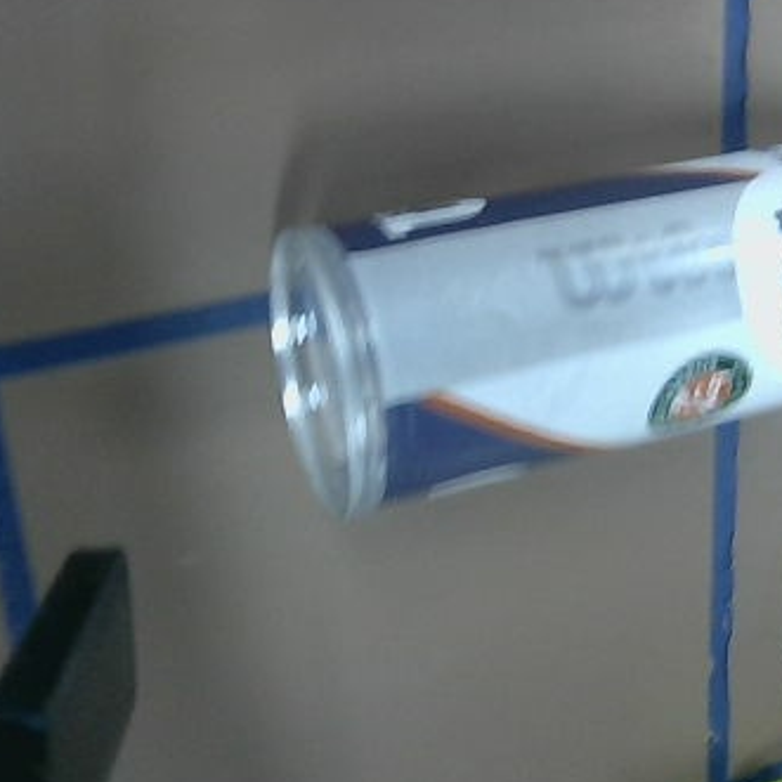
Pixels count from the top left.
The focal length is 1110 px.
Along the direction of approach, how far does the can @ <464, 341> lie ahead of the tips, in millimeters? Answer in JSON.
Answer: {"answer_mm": 109}
